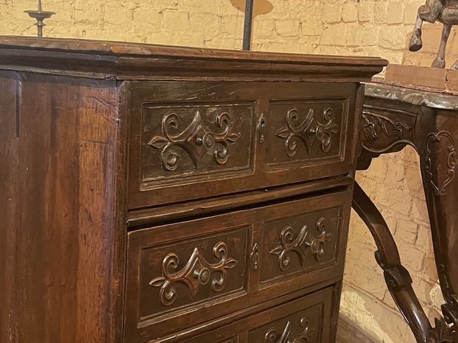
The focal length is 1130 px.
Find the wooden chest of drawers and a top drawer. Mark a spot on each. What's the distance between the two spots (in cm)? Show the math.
Wooden chest of drawers: pixel (133, 303), depth: about 189.6 cm
Top drawer: pixel (235, 137), depth: about 199.5 cm
Gap across the image: about 34.7 cm
Depth gap = 199.5 - 189.6 = 9.9 cm
Straight-line distance = sqrt(gap across the image^2 + depth gap^2) = sqrt(34.7^2 + 9.9^2) = 36.1 cm
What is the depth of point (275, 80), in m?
2.035
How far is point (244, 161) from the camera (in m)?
2.035
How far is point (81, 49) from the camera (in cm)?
174.9
